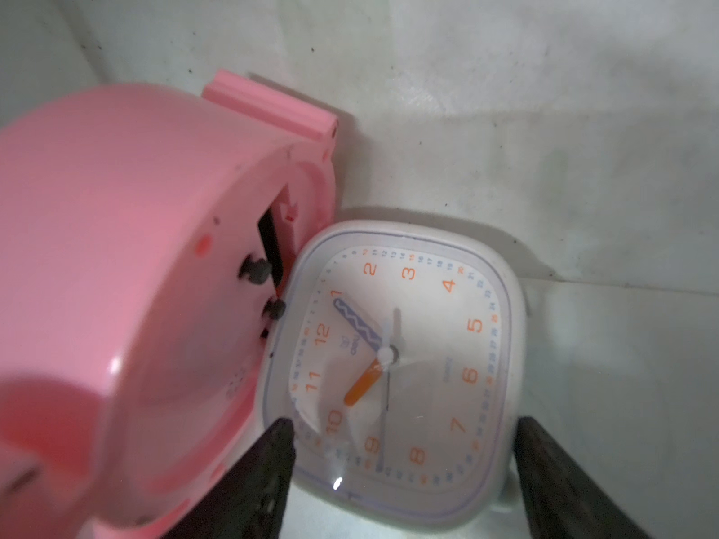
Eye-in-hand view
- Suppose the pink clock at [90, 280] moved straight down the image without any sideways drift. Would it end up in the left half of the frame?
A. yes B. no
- A
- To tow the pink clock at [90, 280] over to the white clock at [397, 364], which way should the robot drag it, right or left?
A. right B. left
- A
